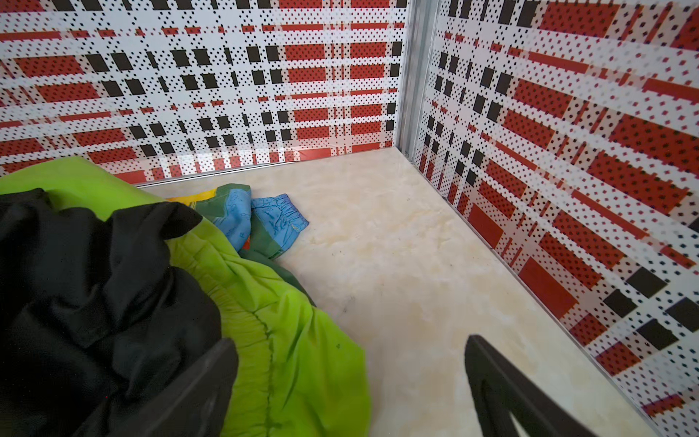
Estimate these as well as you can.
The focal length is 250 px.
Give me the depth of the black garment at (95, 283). 129 millimetres.
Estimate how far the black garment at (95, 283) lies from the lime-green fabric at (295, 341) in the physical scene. 122 millimetres.
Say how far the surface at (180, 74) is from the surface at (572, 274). 607 millimetres.
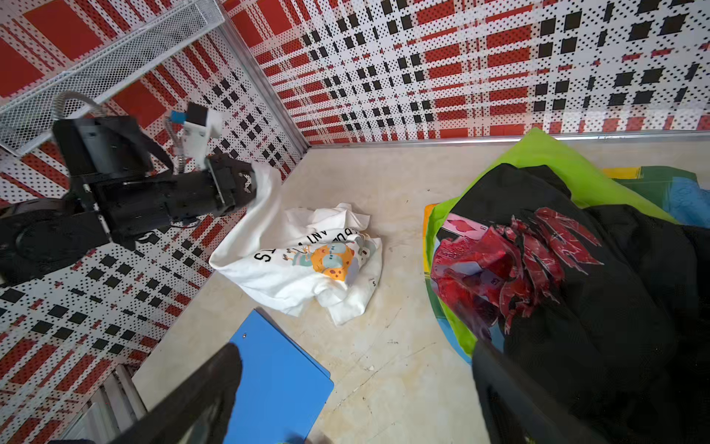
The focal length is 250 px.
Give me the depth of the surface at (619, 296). 172 millimetres.
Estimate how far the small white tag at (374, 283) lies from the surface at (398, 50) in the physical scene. 451 millimetres.
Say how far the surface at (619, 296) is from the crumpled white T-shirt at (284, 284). 357 millimetres.
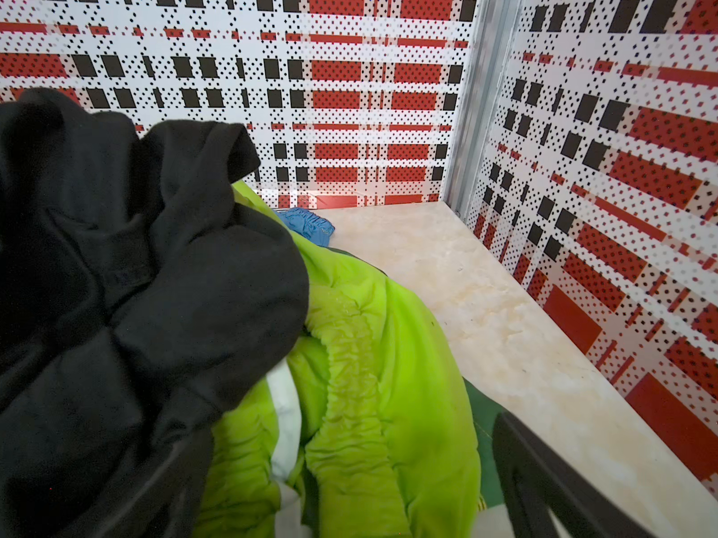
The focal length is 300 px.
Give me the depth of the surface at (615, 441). 208 millimetres.
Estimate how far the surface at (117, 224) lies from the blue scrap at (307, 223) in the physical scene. 282 millimetres.
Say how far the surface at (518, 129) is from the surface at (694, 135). 189 millimetres.
